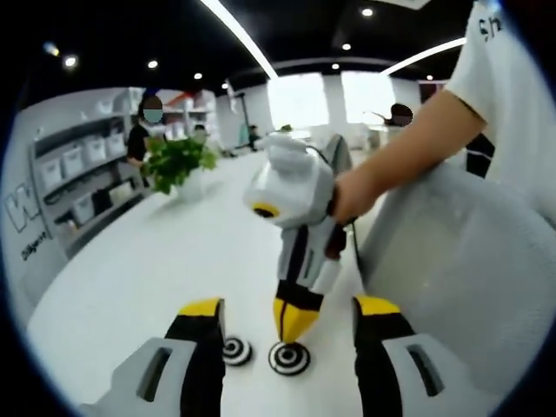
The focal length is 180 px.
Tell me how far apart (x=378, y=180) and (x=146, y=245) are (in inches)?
23.90

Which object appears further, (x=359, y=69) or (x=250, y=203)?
(x=359, y=69)

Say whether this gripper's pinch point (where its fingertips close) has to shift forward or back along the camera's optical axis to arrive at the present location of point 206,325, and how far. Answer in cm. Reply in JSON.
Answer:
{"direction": "back", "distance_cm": 4.3}

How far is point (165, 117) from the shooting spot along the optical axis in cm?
252.0

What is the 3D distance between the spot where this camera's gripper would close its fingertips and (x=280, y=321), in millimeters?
74

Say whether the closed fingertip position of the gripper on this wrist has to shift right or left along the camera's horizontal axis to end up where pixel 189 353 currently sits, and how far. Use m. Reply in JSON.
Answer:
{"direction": "left", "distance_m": 0.040}

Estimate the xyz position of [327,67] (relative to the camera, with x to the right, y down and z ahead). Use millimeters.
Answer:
(1203, -4047, 3836)

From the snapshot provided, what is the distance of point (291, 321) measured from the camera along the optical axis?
0.497 feet

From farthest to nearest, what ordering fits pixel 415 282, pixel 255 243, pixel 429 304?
pixel 255 243
pixel 415 282
pixel 429 304

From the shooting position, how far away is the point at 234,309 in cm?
24.2

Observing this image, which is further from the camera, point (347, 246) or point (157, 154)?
point (157, 154)

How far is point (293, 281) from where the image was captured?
17.6 cm

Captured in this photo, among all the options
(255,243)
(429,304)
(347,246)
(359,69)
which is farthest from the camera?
(359,69)

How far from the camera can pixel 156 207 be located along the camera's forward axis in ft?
2.58

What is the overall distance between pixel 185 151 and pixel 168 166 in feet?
0.30

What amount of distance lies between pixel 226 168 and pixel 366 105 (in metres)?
4.76

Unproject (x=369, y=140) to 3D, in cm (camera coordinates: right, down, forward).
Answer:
(223.3, -192.4, 421.9)

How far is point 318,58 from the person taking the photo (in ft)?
10.61

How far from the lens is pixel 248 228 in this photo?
455mm

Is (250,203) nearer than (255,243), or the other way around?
(250,203)

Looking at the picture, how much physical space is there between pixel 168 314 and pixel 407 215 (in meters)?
0.41

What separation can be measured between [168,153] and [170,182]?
0.417 feet

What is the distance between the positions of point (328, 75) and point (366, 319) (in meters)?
5.60

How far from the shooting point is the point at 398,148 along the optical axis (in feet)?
0.60

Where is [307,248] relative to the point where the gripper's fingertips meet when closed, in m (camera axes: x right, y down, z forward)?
(0.019, -0.025, 0.057)

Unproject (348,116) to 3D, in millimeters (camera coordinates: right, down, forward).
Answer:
(1777, -2674, 4395)

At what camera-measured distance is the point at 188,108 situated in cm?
276.9
